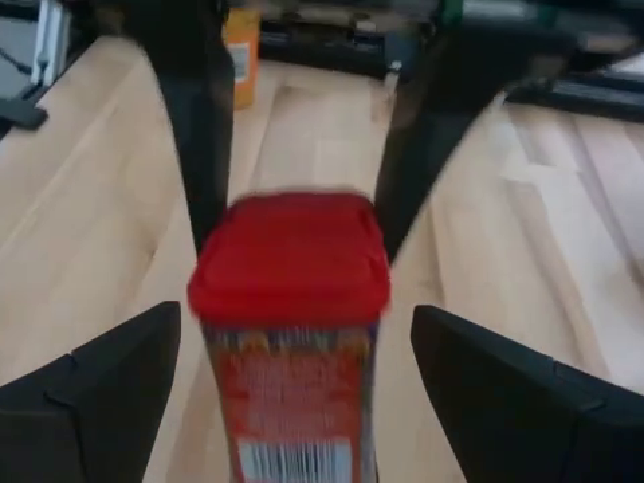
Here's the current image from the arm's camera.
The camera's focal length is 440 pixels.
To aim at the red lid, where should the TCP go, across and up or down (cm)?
0.5cm to the left, 1.5cm up
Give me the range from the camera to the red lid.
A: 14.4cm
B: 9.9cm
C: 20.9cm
B: 9.9cm
